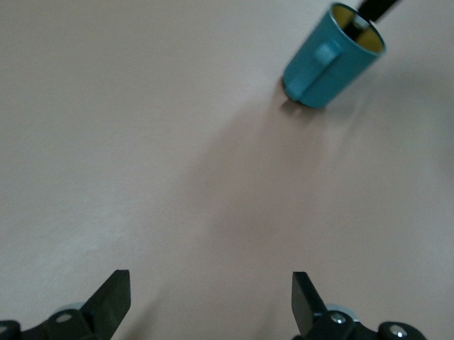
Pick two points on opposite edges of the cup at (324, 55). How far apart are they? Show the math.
Physical span ≈ 7.0 cm
Edges: (307, 39), (352, 81)
Apparent span = √((352 - 307)² + (81 - 39)²) = 62 px
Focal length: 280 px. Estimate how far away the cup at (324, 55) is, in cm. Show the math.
Depth = focal length × physical span / apparent span = 280 × 7.0 / 62 = 31.6 cm
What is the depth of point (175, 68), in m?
0.326
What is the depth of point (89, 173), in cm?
24.4
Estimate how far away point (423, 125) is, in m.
0.434
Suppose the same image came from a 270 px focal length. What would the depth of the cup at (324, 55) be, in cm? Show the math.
Depth = focal length × physical span / apparent span = 270 × 7.0 / 62 = 30.5 cm
